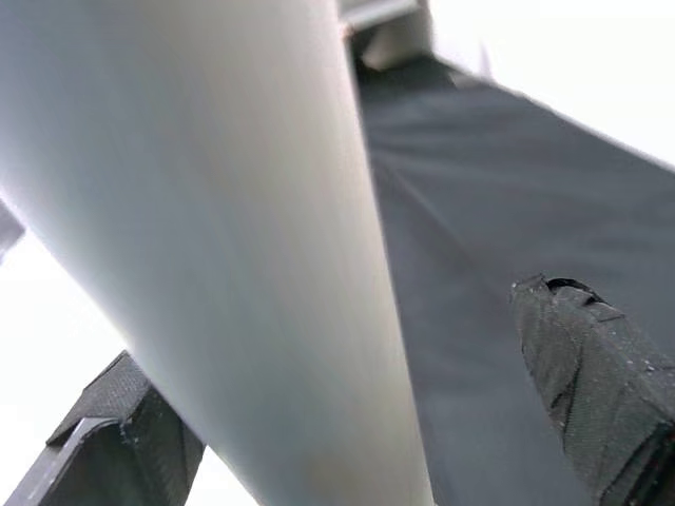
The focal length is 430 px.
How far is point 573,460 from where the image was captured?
7.6 centimetres

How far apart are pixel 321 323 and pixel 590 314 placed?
5.2cm

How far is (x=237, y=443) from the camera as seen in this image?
2.44 inches

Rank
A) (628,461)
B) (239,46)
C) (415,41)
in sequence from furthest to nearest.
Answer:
(415,41), (628,461), (239,46)

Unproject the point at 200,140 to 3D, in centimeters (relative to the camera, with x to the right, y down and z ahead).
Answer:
(-1.3, -1.0, 4.1)

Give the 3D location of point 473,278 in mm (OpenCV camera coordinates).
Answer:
(116, 27, 356)

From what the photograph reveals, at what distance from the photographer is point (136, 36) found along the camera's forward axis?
36mm

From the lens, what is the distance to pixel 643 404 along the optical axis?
0.195ft

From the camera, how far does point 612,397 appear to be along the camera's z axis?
6.5cm

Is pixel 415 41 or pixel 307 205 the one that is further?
pixel 415 41

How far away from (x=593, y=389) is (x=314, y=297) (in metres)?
0.051

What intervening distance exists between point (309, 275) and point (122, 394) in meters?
0.037

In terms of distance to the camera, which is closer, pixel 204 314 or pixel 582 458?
pixel 204 314

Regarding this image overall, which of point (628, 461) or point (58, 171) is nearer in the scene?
point (58, 171)

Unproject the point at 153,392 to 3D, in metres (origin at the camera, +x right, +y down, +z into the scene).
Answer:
(-0.028, 0.023, 0.065)

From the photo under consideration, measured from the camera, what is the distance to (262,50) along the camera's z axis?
0.132ft

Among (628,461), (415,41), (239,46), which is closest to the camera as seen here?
(239,46)

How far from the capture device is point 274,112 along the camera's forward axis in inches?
1.69

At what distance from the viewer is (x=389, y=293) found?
0.227ft

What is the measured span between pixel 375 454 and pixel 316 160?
49 millimetres

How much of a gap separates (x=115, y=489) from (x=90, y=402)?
0.013 meters

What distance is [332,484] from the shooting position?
0.066 m

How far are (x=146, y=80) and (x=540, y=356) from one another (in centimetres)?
8.4
